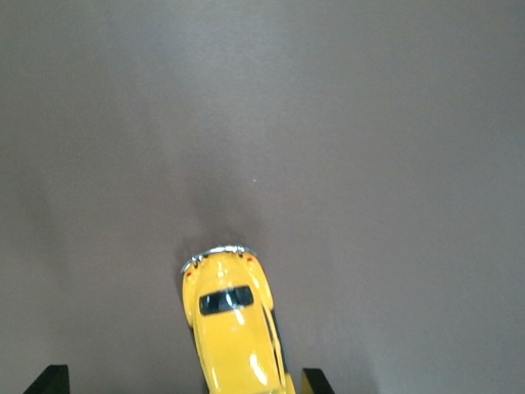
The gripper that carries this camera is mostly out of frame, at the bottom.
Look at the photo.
Along the hand's own axes, what displacement gets it to the yellow beetle car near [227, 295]? Report lengths in mm. Leave out the unit. Count left and down and forward as positive. (-17, -24, 37)
